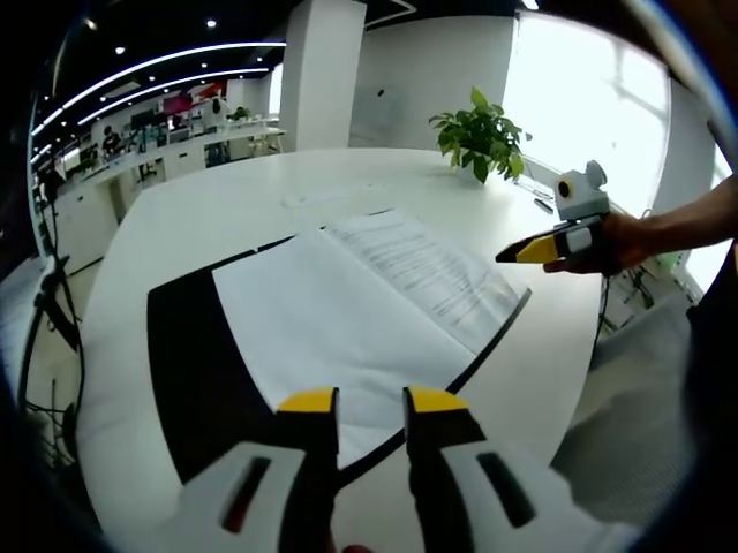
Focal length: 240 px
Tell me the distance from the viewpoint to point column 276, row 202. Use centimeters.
It's roughly 48cm from the lens.
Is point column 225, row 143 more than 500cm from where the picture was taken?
No
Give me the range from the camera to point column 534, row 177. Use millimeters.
I'd estimate 1811mm.
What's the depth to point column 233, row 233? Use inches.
I'd say 15in.
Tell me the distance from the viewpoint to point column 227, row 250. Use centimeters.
Its depth is about 33cm.
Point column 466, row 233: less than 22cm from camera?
No
